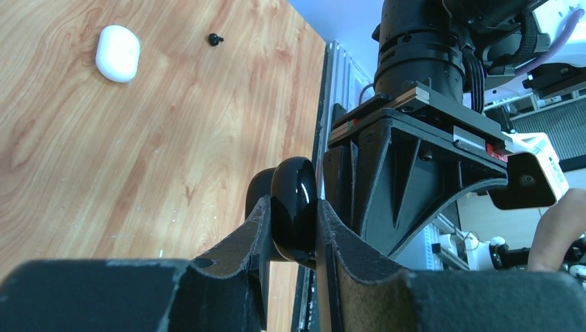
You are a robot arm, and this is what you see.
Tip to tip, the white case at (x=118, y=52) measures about 6 centimetres.
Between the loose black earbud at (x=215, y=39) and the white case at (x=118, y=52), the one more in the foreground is the white case.
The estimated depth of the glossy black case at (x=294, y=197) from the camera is 14 centimetres.
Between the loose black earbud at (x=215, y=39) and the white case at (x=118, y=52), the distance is 17 centimetres.
